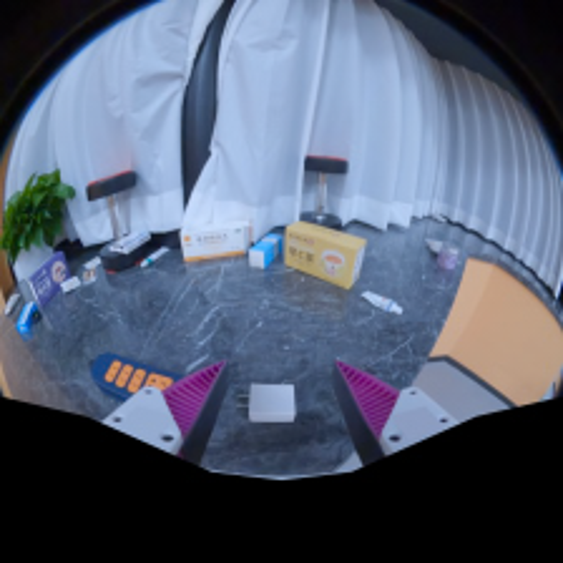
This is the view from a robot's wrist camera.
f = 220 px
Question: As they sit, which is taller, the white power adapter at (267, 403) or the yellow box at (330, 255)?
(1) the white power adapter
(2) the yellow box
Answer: 2

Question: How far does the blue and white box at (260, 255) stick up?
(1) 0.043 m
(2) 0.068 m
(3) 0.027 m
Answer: 1

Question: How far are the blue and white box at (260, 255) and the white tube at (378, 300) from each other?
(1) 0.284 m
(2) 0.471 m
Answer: 1

